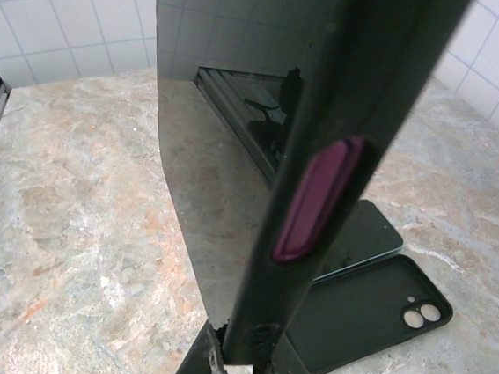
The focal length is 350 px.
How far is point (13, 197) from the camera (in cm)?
41.8
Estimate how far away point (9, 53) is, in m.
0.605
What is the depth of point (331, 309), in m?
0.309
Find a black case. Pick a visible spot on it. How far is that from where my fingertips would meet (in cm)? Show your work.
Where the fingertips would meet: pixel (241, 328), depth ≈ 9.5 cm
Black case: pixel (348, 317), depth ≈ 30.3 cm
Forward = object depth - fingertip depth = 30.3 - 9.5 = 20.8 cm
Right of the fingertips ≈ 10.0 cm
Down from the fingertips ≈ 6.6 cm
Straight-line distance = √(forward² + right² + down²) = √(20.8² + 10.0² + 6.6²) = 24.0 cm
